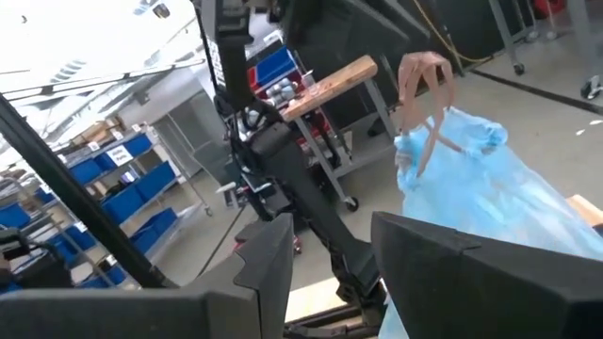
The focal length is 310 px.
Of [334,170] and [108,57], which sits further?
[108,57]

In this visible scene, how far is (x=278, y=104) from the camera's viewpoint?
116.21 inches

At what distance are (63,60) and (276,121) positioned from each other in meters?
4.556

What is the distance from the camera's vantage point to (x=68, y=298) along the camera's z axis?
0.115 ft

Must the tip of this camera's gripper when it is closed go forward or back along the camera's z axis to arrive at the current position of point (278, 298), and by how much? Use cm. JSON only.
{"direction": "back", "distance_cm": 3.3}

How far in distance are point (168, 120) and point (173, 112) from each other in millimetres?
158

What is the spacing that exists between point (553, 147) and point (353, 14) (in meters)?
2.346

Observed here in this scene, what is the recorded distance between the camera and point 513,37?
3.483 metres

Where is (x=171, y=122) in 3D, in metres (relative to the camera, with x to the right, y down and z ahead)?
(-2.227, -0.824, 5.129)

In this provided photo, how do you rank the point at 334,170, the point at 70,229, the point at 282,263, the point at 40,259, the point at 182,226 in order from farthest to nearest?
the point at 182,226 > the point at 70,229 > the point at 334,170 > the point at 40,259 > the point at 282,263

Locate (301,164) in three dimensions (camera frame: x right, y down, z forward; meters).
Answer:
(-0.001, -0.011, 0.473)

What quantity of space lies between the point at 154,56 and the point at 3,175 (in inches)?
106.05

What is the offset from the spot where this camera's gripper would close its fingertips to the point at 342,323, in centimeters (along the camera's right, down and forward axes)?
(6.7, 27.8, 48.1)

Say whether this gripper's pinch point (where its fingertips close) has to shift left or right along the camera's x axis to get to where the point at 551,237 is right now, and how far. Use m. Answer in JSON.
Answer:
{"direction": "right", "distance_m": 0.291}

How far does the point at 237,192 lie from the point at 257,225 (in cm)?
36.6

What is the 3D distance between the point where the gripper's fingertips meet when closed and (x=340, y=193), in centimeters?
245.1

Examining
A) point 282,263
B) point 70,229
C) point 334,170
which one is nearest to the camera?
point 282,263

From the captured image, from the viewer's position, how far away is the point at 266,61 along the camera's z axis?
156.28 inches

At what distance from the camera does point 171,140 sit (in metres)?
5.181

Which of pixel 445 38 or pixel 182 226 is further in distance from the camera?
pixel 182 226

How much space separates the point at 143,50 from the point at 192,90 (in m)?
0.945

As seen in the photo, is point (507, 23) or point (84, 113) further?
point (84, 113)

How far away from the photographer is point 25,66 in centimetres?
345.7

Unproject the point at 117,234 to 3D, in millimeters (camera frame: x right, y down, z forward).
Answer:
(-340, 115, 554)

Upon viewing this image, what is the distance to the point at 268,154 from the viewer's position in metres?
0.439

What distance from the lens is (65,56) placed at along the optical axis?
12.117ft

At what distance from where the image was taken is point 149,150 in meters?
4.153
